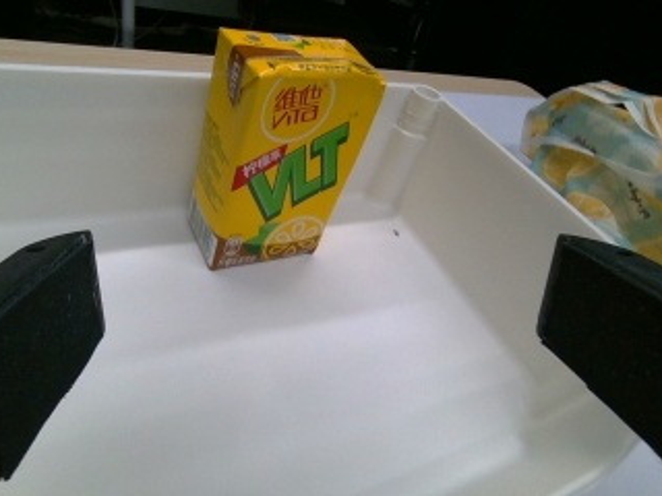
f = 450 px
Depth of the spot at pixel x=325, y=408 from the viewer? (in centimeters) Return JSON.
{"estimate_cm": 19.6}
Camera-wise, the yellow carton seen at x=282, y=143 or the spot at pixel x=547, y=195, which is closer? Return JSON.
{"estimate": "yellow carton seen at x=282, y=143"}
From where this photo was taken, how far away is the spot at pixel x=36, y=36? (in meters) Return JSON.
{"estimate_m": 1.538}
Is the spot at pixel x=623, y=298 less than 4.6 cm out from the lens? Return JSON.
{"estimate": false}
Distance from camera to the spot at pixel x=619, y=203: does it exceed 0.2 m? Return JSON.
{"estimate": true}
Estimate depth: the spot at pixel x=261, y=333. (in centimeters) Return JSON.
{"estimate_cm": 21.2}
